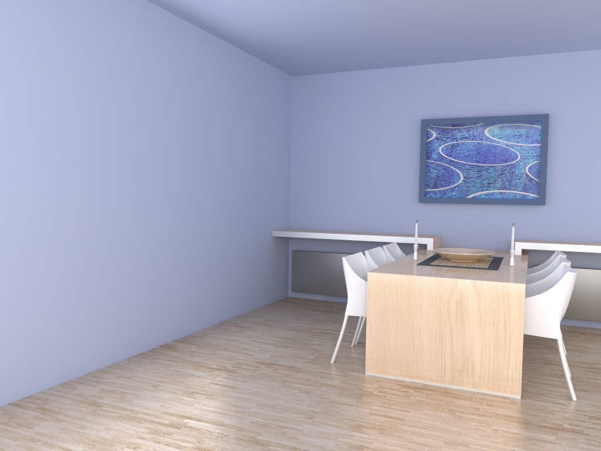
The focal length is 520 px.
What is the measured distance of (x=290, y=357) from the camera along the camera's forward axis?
3978mm

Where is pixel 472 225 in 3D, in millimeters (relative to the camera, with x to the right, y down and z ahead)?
(1832, 3, 5537)

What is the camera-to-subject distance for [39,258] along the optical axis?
10.4 feet

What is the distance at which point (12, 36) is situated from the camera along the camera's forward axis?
2.96 metres

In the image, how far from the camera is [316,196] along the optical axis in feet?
20.5

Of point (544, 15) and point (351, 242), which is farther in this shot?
point (351, 242)

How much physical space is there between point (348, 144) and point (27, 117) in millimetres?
3716

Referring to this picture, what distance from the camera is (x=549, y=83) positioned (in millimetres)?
5183

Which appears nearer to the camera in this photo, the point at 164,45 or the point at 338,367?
the point at 338,367

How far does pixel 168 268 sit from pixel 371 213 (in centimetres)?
259

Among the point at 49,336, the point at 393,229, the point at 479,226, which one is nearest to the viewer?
the point at 49,336

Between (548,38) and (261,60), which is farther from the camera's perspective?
(261,60)

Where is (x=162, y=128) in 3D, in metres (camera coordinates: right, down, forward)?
(-1.11, -0.78, 4.17)

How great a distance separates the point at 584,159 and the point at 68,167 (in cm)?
461

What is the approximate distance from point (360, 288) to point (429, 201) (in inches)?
86.8

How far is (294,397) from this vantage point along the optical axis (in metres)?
3.19

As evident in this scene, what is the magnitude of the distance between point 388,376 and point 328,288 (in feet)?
8.57

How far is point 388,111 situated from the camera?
5858mm

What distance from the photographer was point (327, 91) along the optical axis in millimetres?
6146

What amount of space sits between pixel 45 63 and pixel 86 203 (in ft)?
2.98

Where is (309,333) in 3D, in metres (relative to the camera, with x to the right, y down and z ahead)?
(0.08, 0.98, 4.70)

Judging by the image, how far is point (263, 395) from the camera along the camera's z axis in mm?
3211

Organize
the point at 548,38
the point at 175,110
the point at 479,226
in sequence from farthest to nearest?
1. the point at 479,226
2. the point at 548,38
3. the point at 175,110
